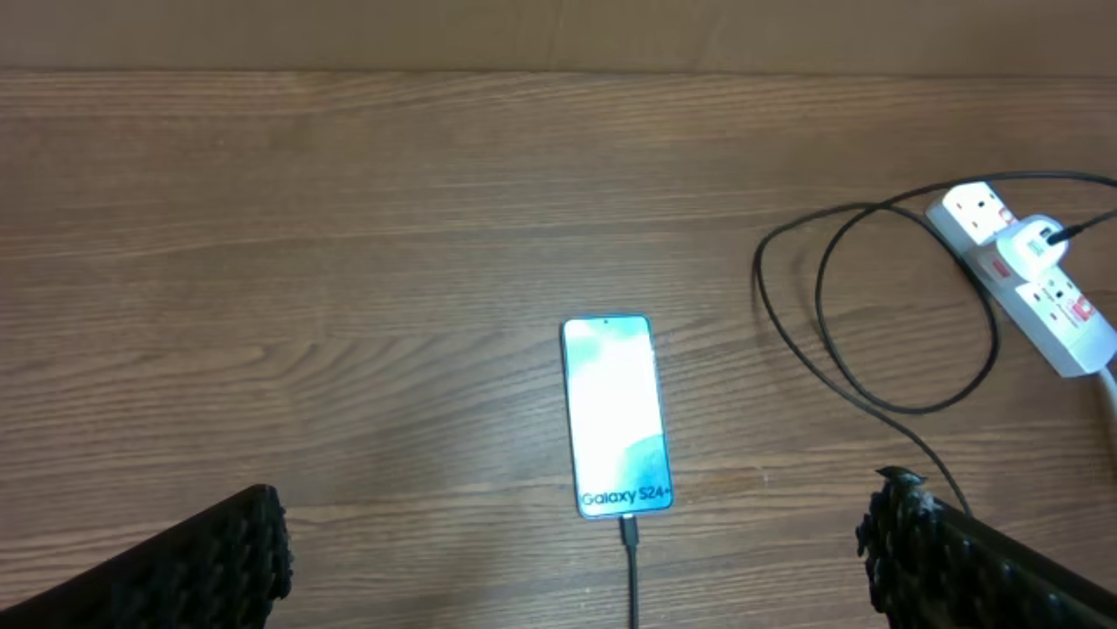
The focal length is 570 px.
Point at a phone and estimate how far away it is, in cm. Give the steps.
Location: (618, 439)
Opposite edges: (606, 316), (626, 513)
Span in the image = sqrt((626 - 606)^2 + (513 - 316)^2) = 198 px
Actual span: about 15.6 cm
Distance = focal length * actual span / span in the image = 570 * 15.6 / 198 = 44.9 cm
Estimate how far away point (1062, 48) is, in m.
0.602
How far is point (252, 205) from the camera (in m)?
0.468
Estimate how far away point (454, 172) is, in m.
0.503
